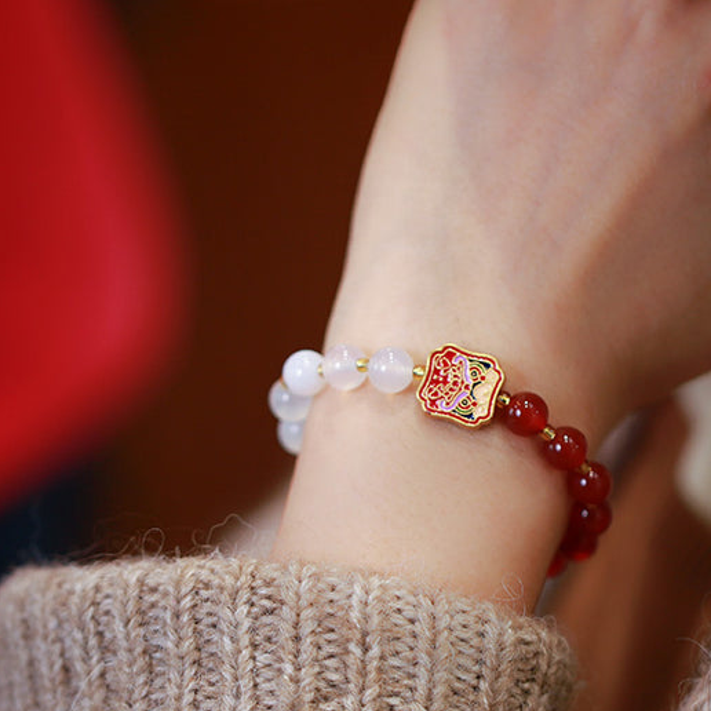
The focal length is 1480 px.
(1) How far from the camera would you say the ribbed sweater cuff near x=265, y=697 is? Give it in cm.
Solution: 25.7cm.
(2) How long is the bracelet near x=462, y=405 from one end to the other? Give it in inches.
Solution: 2.6in.
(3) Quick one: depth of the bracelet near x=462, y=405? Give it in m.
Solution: 0.283m.
